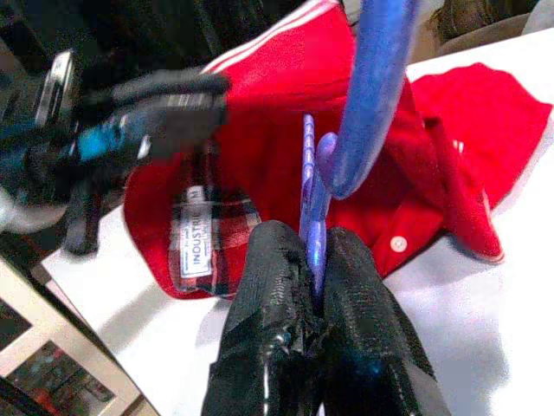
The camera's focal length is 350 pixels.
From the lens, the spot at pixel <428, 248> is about 0.25 metres away.
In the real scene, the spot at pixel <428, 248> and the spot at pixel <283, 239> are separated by 0.21 metres, point to point.
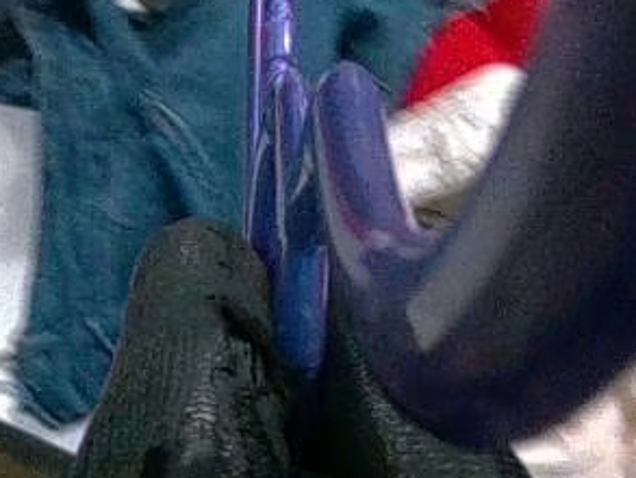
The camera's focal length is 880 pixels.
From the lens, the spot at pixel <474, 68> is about 0.41 metres away.
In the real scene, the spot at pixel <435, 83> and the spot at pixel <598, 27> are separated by 0.34 metres, point to point.
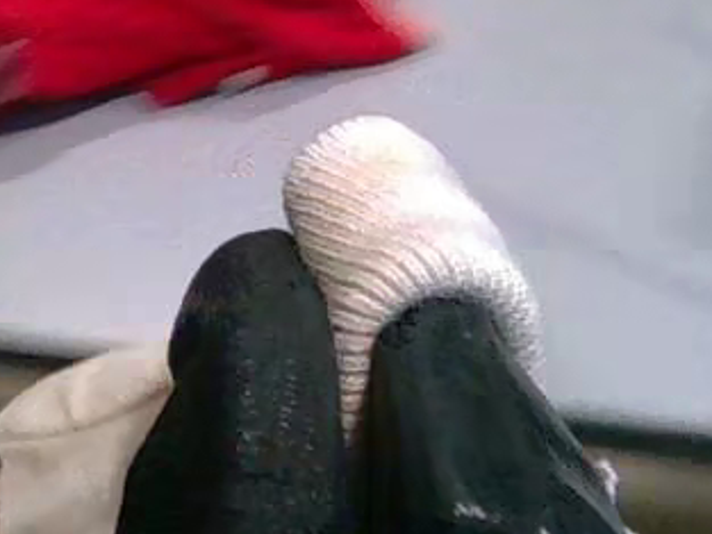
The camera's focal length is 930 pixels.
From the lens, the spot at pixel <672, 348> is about 0.29 metres away.
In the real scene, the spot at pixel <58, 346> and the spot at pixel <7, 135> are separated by 0.13 metres, point to point.
